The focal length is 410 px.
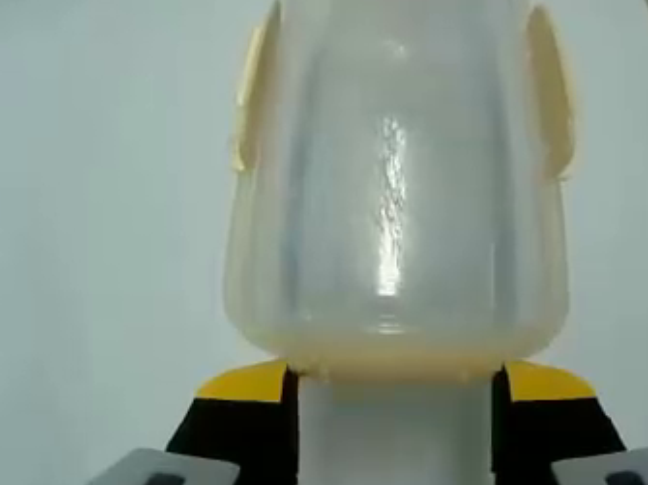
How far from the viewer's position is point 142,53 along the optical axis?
25.1 cm

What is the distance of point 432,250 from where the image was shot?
0.537 ft

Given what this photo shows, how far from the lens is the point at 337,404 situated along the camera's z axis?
7.23 inches

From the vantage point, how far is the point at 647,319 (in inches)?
6.36

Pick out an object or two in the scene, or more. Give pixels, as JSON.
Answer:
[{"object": "white table", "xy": [57, 132]}, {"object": "clear plastic container", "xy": [393, 149]}]

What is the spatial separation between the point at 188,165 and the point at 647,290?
26.0 centimetres

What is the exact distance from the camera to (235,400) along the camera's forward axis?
0.091m

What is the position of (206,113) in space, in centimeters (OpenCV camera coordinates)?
(-7.3, -7.3, 22.9)

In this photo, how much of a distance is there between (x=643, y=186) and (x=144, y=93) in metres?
0.313

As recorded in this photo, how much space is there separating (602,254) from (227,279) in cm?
19.0

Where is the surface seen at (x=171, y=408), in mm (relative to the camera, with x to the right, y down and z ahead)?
(-85, 90, 197)

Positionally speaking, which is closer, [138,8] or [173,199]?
[173,199]

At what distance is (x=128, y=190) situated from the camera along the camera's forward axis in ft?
0.747

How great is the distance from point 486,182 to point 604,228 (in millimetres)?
77

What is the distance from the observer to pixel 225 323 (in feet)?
0.658

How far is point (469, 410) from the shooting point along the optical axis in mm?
172

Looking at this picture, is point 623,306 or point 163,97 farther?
point 163,97

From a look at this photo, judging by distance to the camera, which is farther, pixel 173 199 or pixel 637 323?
pixel 173 199
